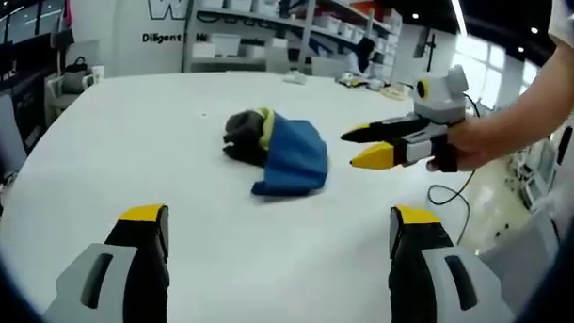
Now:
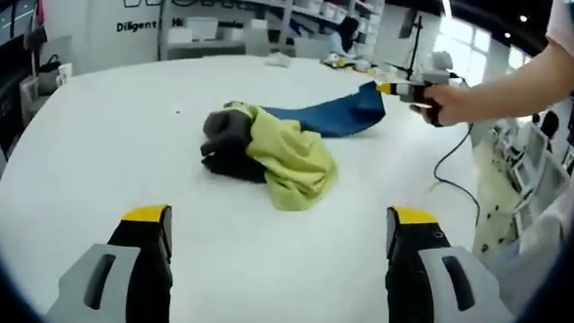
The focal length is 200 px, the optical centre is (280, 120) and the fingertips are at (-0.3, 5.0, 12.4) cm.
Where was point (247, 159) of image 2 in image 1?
[259, 150]
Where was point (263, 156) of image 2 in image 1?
[272, 147]
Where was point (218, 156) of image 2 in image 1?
[237, 147]
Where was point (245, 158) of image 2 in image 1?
[258, 149]
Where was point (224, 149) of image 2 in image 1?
[242, 138]
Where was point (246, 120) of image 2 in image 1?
[259, 118]
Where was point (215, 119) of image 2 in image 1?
[234, 119]
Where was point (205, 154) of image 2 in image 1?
[227, 143]
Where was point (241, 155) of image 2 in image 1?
[255, 147]
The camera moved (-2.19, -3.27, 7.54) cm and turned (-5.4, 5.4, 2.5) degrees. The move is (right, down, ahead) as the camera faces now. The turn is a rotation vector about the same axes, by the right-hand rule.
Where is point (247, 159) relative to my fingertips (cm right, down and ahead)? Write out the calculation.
In image 1: (259, 150)
Lens distortion: small
With the camera's turn undone = (259, 150) rotated by (5.4, -5.4, -2.5) degrees = (241, 133)
Disparity in y = 133 - 159 = -26 px
Pixels from centre = 133 - 120 = 13 px
Depth = (focal length · move down - pixels from centre · move ahead) / disparity = (200 · (-3.27) - 13 · 7.54) / (-26) = (-654 - 98.02) / (-26) = -752.02 / (-26) = 28.9 cm
Right of the camera ≈ -5.0 cm
Down from the camera ≈ 5.8 cm
From the fingertips = (right, down, depth) - fingertips = (-5.0, 5.8, 28.9) - (-0.3, 5.0, 12.4) = (-4.7, 0.8, 16.5) cm
Between the fingers? no
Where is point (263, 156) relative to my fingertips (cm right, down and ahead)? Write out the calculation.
In image 1: (272, 147)
Lens distortion: small
With the camera's turn undone = (272, 147) rotated by (5.4, -5.4, -2.5) degrees = (254, 129)
Disparity in y = 129 - 156 = -27 px
Pixels from centre = 129 - 120 = 9 px
Depth = (focal length · move down - pixels from centre · move ahead) / disparity = (200 · (-3.27) - 9 · 7.54) / (-27) = (-654 - 67.86) / (-27) = -721.86 / (-27) = 26.7 cm
Right of the camera ≈ -2.4 cm
Down from the camera ≈ 5.0 cm
From the fingertips = (right, down, depth) - fingertips = (-2.4, 5.0, 26.7) - (-0.3, 5.0, 12.4) = (-2.1, 0.0, 14.3) cm
Between the fingers? no
